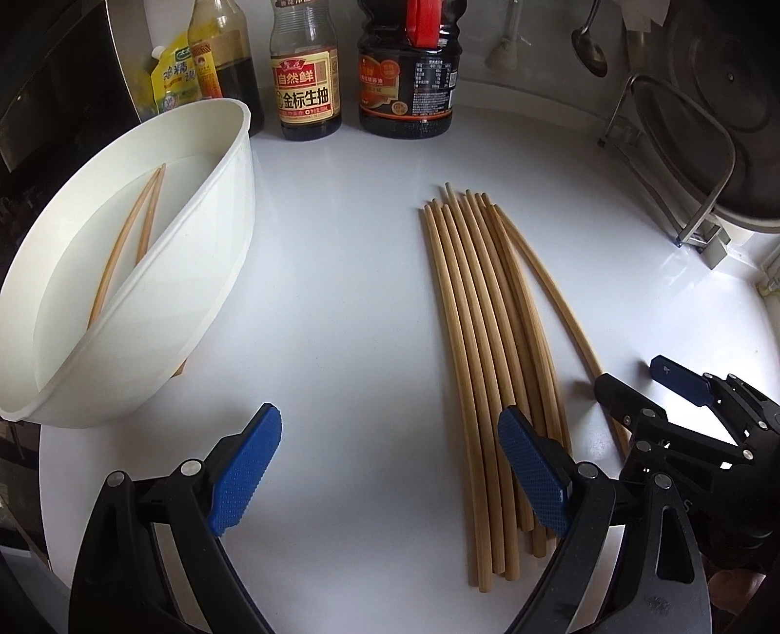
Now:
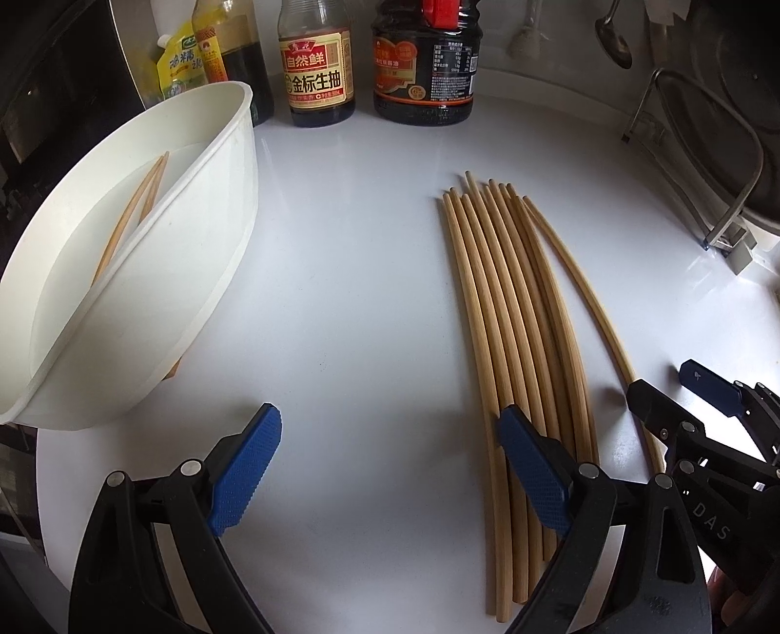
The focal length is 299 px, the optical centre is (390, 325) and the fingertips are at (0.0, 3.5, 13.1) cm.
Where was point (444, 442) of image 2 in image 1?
[426, 435]
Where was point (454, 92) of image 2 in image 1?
[434, 107]
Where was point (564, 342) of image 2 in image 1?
[534, 340]
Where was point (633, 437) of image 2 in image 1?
[603, 426]
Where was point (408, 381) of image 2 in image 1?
[394, 379]
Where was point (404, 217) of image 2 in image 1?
[389, 227]
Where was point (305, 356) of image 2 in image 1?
[300, 356]
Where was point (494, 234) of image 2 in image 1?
[470, 241]
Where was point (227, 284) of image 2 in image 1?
[229, 290]
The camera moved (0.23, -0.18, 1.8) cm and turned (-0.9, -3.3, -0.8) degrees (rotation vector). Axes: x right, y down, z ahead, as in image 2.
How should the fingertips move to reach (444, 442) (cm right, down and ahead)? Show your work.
Same point in image 1: (426, 435)
Lens distortion: too large to triangulate
Estimated depth ≈ 11.8 cm
Right of the camera ≈ 2.3 cm
Down from the camera ≈ 4.9 cm
From the fingertips = (right, down, depth) − fingertips = (2.3, 4.9, 11.8) − (0.0, 3.5, 13.1) = (2.3, 1.4, -1.3) cm
Between the fingers? maybe
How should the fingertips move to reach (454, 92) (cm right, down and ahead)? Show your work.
Same point in image 1: (434, 107)
Lens distortion: too large to triangulate
Estimated depth ≈ 20.2 cm
Right of the camera ≈ 5.7 cm
Down from the camera ≈ -20.7 cm
From the fingertips = (right, down, depth) − fingertips = (5.7, -20.7, 20.2) − (0.0, 3.5, 13.1) = (5.7, -24.2, 7.1) cm
Between the fingers? no
